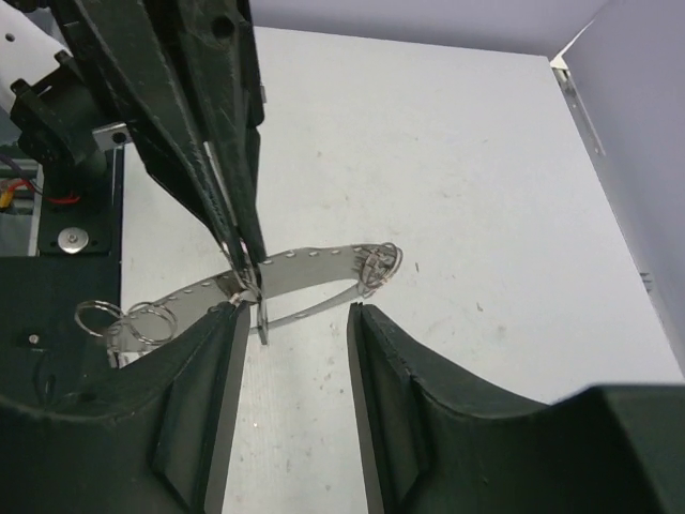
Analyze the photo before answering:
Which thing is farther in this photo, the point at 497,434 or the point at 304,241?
the point at 304,241

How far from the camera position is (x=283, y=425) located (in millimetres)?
463

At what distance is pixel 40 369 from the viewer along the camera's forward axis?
0.41 meters

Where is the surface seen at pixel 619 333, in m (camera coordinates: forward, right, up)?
(0.649, 0.369, -0.103)

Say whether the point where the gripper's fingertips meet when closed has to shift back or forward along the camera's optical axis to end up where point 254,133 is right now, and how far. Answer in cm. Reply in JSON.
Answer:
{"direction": "forward", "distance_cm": 6.8}

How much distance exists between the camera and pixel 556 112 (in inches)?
31.63

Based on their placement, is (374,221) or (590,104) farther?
(590,104)

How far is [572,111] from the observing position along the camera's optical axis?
83.4 cm

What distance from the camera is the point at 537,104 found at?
0.80 metres

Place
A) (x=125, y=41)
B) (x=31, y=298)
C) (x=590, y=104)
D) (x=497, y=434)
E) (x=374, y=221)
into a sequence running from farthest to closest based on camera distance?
1. (x=590, y=104)
2. (x=374, y=221)
3. (x=31, y=298)
4. (x=125, y=41)
5. (x=497, y=434)

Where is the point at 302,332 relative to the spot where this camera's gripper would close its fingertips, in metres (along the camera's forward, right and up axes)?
(0.360, -0.030, -0.065)

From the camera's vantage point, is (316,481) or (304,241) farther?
(304,241)

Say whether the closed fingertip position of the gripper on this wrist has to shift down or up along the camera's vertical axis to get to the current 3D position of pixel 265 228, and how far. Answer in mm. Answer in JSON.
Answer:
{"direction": "up", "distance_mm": 52}

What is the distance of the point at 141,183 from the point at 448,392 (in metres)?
0.52

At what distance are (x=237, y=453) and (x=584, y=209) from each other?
60.7 centimetres

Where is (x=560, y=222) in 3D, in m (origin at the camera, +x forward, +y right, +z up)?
(0.700, 0.315, 0.051)

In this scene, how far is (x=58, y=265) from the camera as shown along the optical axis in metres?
0.45

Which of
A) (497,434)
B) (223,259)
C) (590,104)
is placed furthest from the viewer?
(590,104)

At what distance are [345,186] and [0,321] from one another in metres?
0.41

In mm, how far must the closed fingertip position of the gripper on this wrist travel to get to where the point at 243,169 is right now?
55

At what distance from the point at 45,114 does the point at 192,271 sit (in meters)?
0.21

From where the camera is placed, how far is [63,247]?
1.495 feet

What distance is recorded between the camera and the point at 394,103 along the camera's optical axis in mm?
696

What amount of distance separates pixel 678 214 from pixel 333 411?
581mm

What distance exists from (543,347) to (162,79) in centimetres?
57.4

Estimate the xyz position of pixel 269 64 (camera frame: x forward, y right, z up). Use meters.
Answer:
(0.653, -0.105, 0.274)

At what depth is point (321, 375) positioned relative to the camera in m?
0.50
